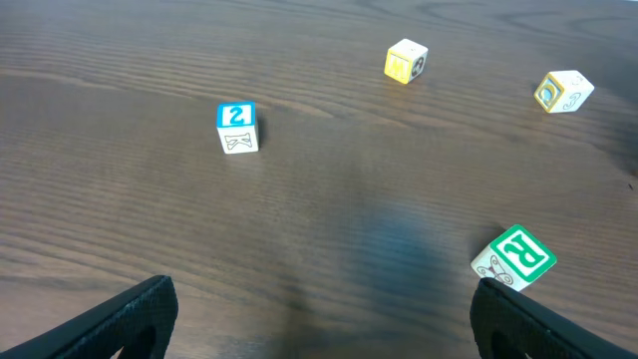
Operator: How far does the arm still need to advance before the fingertips are even with the green cube at (514, 259)? Reply in plain English.
Robot: 0.080m along the approach axis.
Operator: My fingers vs the green cube at (514, 259): how far apart, left to right? Reply in plain English.
Robot: 0.115m to the right to line up with the green cube at (514, 259).
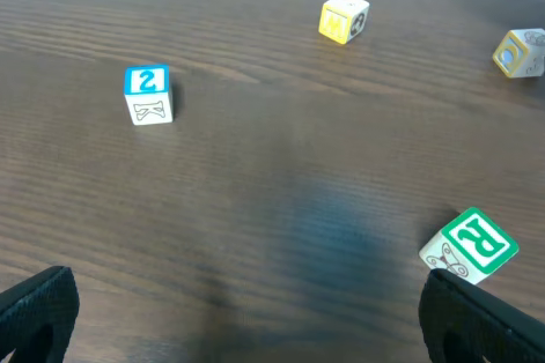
Operator: How far does the arm still need to advance before the fingertips are even with the blue-and-yellow block at (521, 52)? Reply in plain English.
Robot: 0.239m along the approach axis.
Operator: My fingers vs the green block at (469, 247): how far apart, left to right? Reply in plain English.
Robot: 0.115m to the right to line up with the green block at (469, 247).
